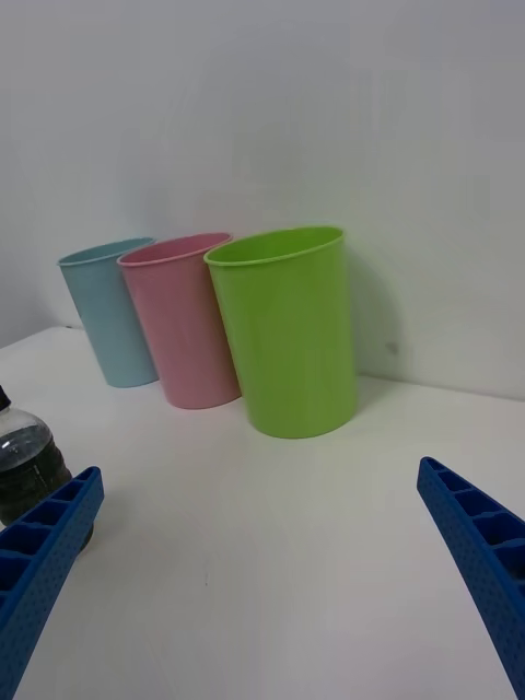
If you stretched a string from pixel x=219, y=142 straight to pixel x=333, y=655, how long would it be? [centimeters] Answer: 59.4 centimeters
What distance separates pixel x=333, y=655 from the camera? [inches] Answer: 11.4 inches
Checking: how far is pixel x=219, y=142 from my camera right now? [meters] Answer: 0.594 meters
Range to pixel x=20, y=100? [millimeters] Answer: 824 millimeters
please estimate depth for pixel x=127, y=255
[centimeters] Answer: 62.1 centimeters
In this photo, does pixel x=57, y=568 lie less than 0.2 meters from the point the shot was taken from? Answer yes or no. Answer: Yes
